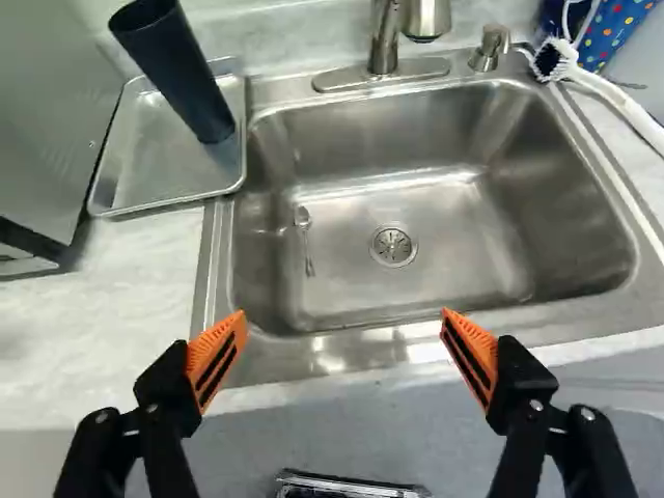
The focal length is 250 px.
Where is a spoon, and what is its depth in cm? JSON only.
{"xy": [306, 240], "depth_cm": 54.2}
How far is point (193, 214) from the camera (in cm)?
38.9
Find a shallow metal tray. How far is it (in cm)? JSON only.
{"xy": [140, 156], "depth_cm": 41.7}
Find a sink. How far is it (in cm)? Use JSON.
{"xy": [499, 228], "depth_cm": 51.2}
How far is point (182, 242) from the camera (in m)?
0.373
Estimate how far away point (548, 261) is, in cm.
42.9
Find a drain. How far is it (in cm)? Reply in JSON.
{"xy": [392, 246], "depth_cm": 52.4}
